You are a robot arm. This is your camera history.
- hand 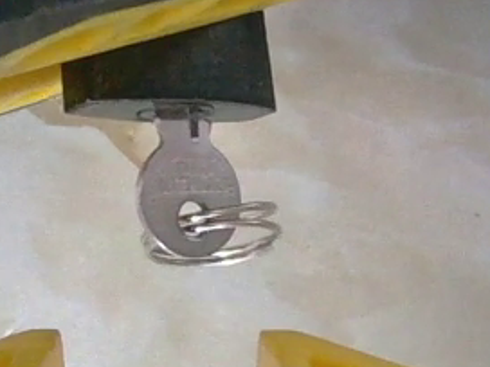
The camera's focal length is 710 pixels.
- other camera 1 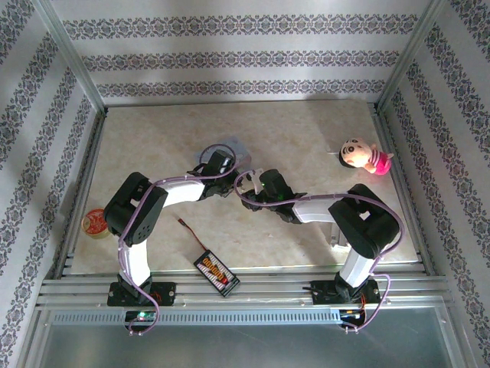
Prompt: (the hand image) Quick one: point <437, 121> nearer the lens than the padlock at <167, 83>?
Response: nope

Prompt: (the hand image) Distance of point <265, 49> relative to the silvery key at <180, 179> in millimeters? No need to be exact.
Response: ~24 mm

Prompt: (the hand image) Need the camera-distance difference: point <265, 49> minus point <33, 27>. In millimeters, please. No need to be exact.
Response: ~47 mm

